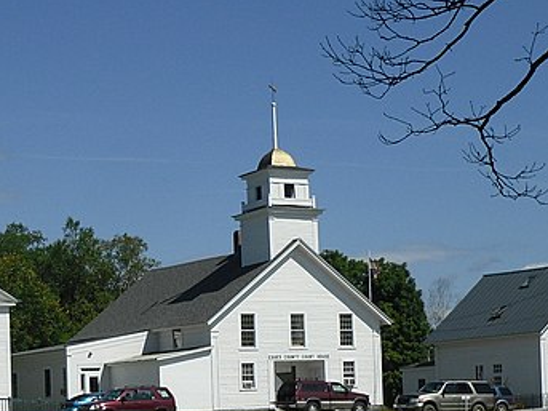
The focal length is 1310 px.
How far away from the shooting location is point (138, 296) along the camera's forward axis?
78.1 metres

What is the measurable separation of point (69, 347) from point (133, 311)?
8733 mm

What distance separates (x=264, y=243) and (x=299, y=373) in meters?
6.98

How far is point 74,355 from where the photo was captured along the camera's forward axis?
223 feet

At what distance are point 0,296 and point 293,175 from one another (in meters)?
17.0

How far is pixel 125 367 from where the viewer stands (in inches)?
2613

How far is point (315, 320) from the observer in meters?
67.9

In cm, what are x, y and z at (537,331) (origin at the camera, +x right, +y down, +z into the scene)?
(1358, 656, 6887)

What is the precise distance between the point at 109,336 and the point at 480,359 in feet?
68.8

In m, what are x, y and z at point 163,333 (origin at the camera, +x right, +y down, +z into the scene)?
(-5.90, 6.85, 69.76)

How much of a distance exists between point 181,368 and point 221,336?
9.39ft

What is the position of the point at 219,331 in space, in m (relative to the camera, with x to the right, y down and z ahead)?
(-2.70, 6.31, 65.20)

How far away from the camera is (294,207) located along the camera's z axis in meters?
68.6

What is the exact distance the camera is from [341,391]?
198 feet

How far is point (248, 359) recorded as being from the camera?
215 ft

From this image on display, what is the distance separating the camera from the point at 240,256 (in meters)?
71.7

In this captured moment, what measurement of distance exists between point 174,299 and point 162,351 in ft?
12.8

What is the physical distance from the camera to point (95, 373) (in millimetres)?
68346
